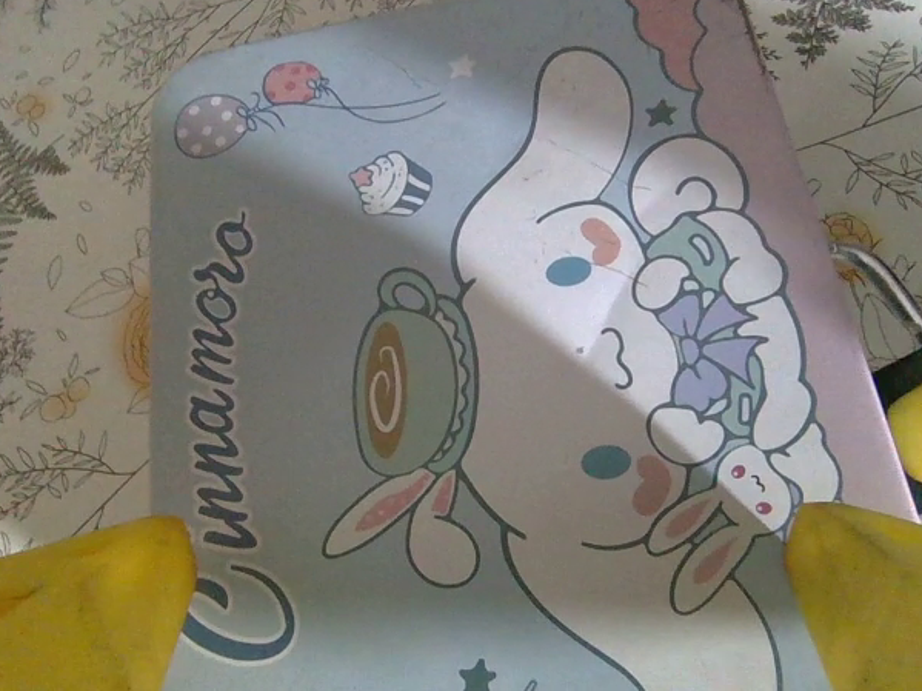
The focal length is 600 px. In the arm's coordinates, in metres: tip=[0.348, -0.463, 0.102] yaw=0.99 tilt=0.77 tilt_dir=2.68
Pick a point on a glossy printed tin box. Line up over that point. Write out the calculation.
Glossy printed tin box: at (488, 337)
Spot straight below the gripper: (500, 537)
Error right in the image: about -0.001 m
Error up in the image: about 0.038 m
Image right, in the arm's axes = (cos(yaw), sin(yaw)) = (cos(0.99), sin(0.99)) = (0.549, 0.836)
Image up, in the arm's axes = (-sin(yaw), cos(yaw)) = (-0.836, 0.549)
Move = error right * image right + error up * image up = -0.001 * (0.549, 0.836) + 0.038 * (-0.836, 0.549) = (-0.032, 0.020) m
Goal = tip + move = (0.348, -0.463) + (-0.032, 0.020) = (0.316, -0.443) m
Length of the move = sqrt((-0.032)^2 + 0.020^2) = 0.038 m
Lined up before the move (within 0.02 m)? 0.038 >= 0.02, so no
